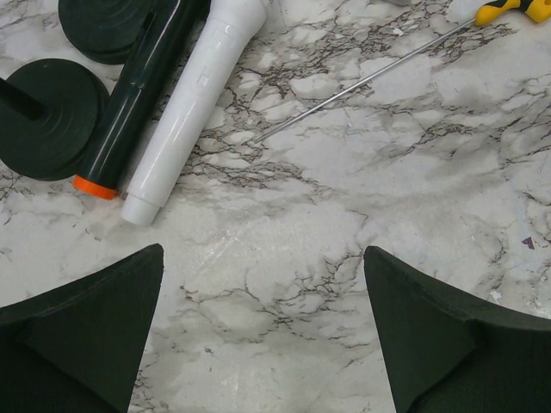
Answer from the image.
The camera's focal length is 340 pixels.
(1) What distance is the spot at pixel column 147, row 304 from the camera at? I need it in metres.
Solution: Depth: 0.131 metres.
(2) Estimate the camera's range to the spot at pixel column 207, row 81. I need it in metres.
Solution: That's 0.261 metres.
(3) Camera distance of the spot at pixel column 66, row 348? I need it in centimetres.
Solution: It's 8.1 centimetres away.
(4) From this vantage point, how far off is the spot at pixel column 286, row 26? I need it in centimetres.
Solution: Depth: 29.4 centimetres.
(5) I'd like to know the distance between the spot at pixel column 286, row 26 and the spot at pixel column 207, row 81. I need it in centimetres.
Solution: Somewhere around 9.3 centimetres.
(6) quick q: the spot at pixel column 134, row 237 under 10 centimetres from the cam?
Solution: no
